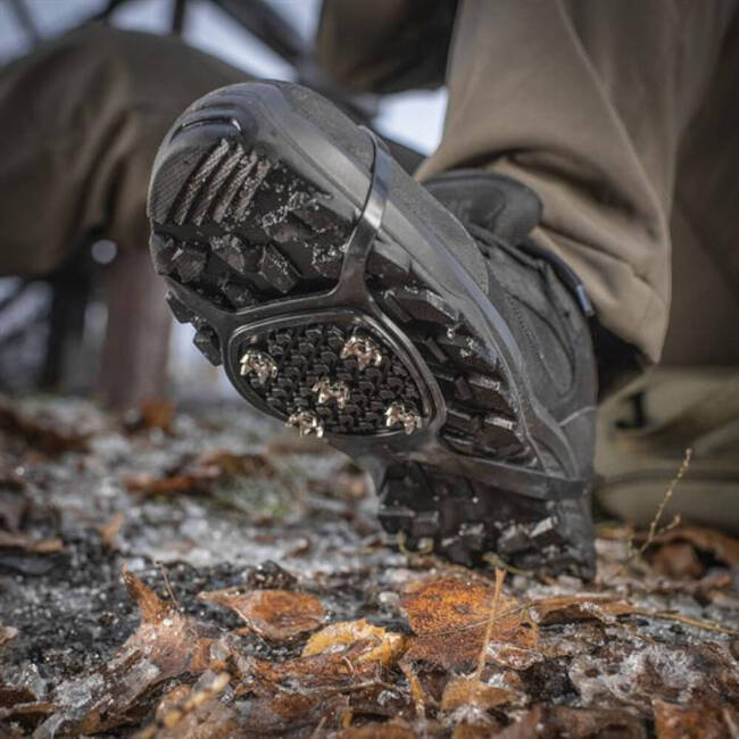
What is the depth value of the fallen leaf at pixel <131, 667>? 384 millimetres.
From the camera, how far is point <614, 188>? 496 millimetres.
Please verify whether the lens is less than 800 millimetres from the black hiking boot. Yes or no? Yes.
camera to point <289, 197> distance pls 378 millimetres.
How far off is point <373, 251> from whoever took this picture? 384 millimetres.
How far off is point <705, 558> from whoever took this picture? 579 millimetres.
